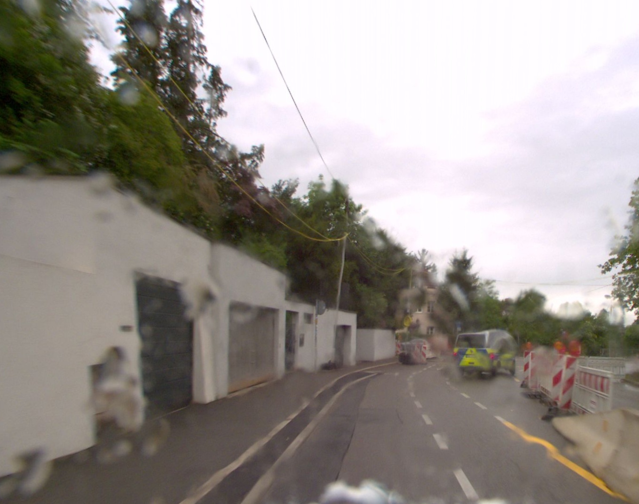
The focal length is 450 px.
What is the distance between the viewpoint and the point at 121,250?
7.14 meters

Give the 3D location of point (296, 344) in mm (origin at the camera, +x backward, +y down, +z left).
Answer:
(-16838, 3375, 784)

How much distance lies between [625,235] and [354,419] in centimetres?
2589

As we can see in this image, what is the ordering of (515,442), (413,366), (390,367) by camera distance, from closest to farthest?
(515,442), (390,367), (413,366)

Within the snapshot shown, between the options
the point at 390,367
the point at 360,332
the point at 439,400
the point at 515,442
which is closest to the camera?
the point at 515,442

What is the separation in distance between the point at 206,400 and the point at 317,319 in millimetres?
9209

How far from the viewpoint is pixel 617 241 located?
26888 millimetres

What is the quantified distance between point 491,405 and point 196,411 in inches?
253

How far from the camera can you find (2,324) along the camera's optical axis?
4.90 meters

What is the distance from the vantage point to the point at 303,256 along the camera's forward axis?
2201 cm

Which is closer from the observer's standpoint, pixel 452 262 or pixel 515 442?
pixel 515 442

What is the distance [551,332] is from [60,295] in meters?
58.6

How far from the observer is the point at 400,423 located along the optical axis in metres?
7.80

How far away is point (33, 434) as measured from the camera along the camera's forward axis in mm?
4943

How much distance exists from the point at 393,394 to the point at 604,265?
73.0 feet

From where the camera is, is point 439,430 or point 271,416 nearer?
point 439,430

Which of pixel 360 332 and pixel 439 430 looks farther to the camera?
pixel 360 332

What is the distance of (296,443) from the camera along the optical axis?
628cm

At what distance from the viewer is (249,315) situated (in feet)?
41.9

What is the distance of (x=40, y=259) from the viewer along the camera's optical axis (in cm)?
663

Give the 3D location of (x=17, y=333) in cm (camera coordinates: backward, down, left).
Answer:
(-506, 86, 303)

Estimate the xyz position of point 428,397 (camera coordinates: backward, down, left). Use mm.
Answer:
(-11283, 3742, -2897)

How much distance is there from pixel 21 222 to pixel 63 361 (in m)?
2.19
